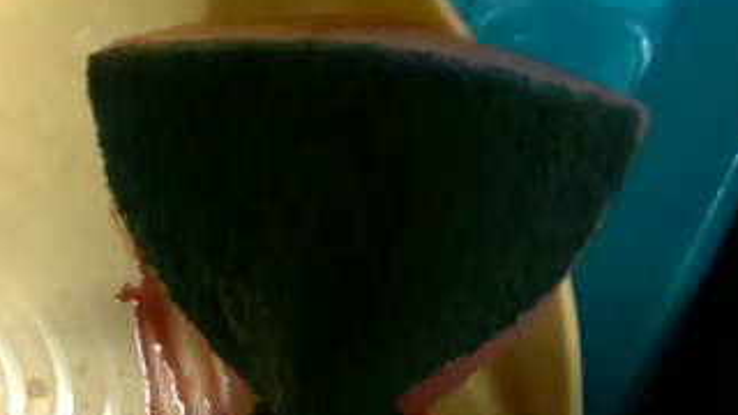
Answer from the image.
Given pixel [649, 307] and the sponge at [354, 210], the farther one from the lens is pixel [649, 307].
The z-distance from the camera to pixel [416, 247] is 7.5 cm.
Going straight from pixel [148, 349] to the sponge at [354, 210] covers 5.2 cm.
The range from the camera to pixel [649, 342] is 10.8 cm.
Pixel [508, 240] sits 7.8 cm from the camera.
